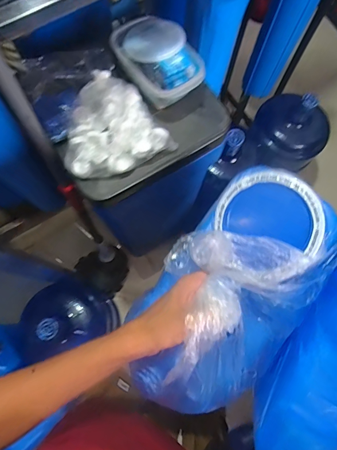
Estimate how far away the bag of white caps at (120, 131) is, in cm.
60.5
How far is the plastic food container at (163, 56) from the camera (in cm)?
61.7
